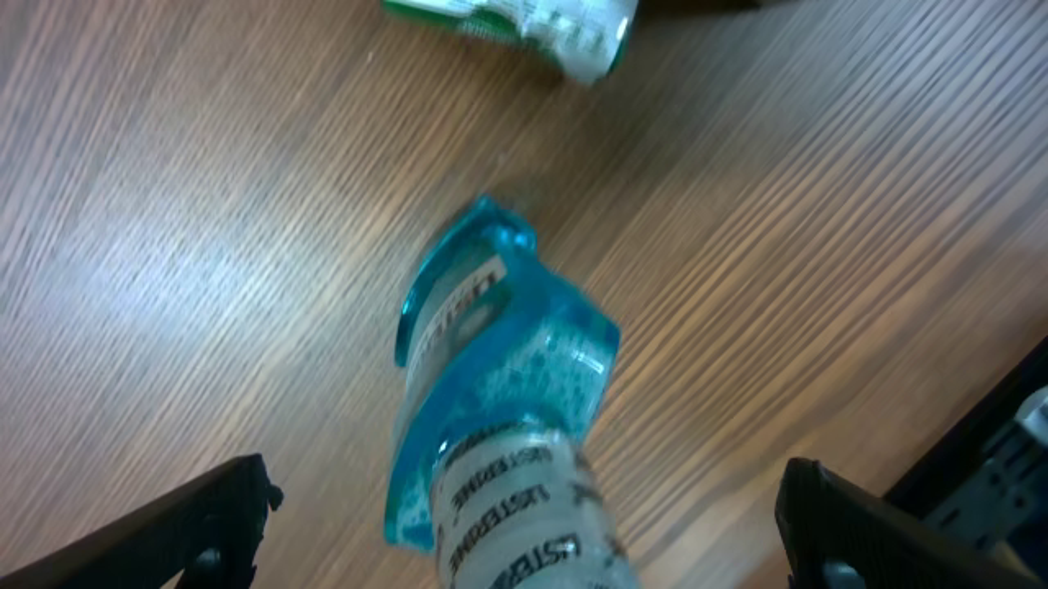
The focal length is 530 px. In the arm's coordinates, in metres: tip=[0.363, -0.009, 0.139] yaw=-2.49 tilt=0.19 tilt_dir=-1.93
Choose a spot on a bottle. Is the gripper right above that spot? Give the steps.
Bottle: pixel (508, 342)
Spot straight below the gripper: (519, 483)
Error right in the picture ≈ 0.001 m
Error up in the picture ≈ 0.017 m
Picture right, in the arm's axes = (cos(yaw), sin(yaw)) = (cos(-2.49), sin(-2.49)) = (-0.795, -0.606)
Picture up, in the arm's axes = (-sin(yaw), cos(yaw)) = (0.606, -0.795)
Move = error right * picture right + error up * picture up = 0.001 * (-0.795, -0.606) + 0.017 * (0.606, -0.795) = (0.010, -0.014) m
Goal = tip + move = (0.363, -0.009) + (0.010, -0.014) = (0.373, -0.023) m
Distance to move = sqrt(0.010^2 + (-0.014)^2) = 0.017 m
Lined up (within 0.02 m)? 0.017 < 0.02, so yes
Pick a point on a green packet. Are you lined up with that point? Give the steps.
Green packet: pixel (577, 30)
Spot straight below the gripper: (519, 483)
Error right in the picture ≈ 0.038 m
Error up in the picture ≈ 0.088 m
Picture right, in the arm's axes = (cos(yaw), sin(yaw)) = (cos(-2.49), sin(-2.49)) = (-0.795, -0.606)
Picture up, in the arm's axes = (-sin(yaw), cos(yaw)) = (0.606, -0.795)
Move = error right * picture right + error up * picture up = 0.038 * (-0.795, -0.606) + 0.088 * (0.606, -0.795) = (0.023, -0.093) m
Goal = tip + move = (0.363, -0.009) + (0.023, -0.093) = (0.386, -0.102) m
Distance to move = sqrt(0.023^2 + (-0.093)^2) = 0.096 m
Lined up (within 0.02 m)? 0.096 >= 0.02, so no
